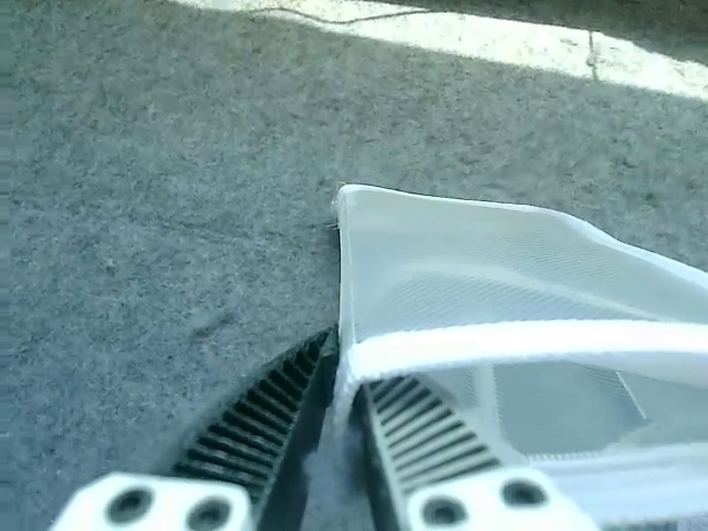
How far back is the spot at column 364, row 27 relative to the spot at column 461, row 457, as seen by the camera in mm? 276 mm
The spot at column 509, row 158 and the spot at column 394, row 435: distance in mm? 270 mm
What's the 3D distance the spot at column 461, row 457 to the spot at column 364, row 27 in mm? 344 mm
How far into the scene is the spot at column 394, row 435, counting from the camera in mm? 92 mm
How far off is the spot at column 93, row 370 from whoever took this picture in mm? 284 mm
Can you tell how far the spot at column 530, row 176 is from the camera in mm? 320 mm
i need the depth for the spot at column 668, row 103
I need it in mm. 337 mm
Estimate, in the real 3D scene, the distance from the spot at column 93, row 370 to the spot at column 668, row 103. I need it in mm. 400 mm
